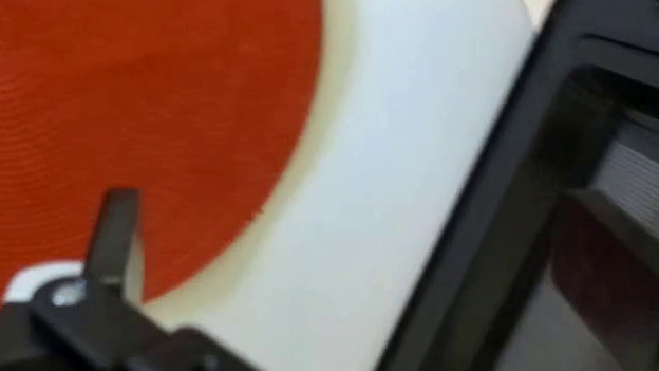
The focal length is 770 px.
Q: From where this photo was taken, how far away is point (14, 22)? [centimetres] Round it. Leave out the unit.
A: 41
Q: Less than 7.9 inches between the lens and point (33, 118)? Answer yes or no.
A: no
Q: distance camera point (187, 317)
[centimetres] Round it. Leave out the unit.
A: 49
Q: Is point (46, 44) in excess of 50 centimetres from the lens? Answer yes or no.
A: no
